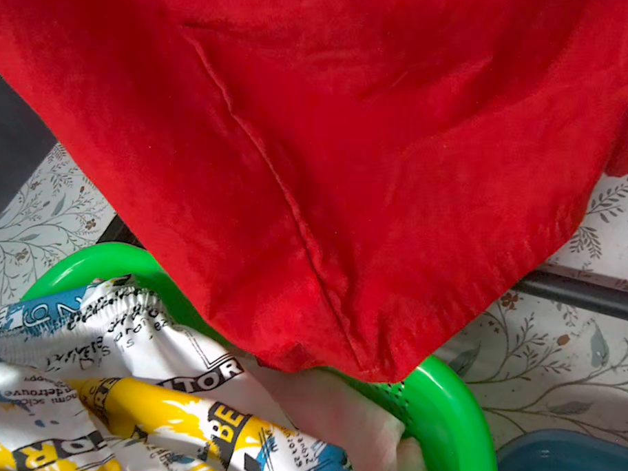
The green basket located at <470, 447> sits 0.22 metres from the camera.
Depth comparison of the spot at <52, 290> and the spot at <622, 450>: the farther is the spot at <52, 290>.
In this image, the depth of the spot at <614, 415> is roughly 0.28 metres.
The distance separating the green basket located at <470, 447> and the spot at <9, 25> is roughly 0.24 metres.
The z-distance from the camera to the spot at <438, 100> is 0.23 metres.
From the spot at <614, 415> to the spot at <438, 100> it is 0.23 metres.
The estimated depth of the spot at <200, 234> from the camera is 0.20 metres.
As the crow flies, the spot at <622, 450> to the spot at <82, 102> is 0.28 metres.
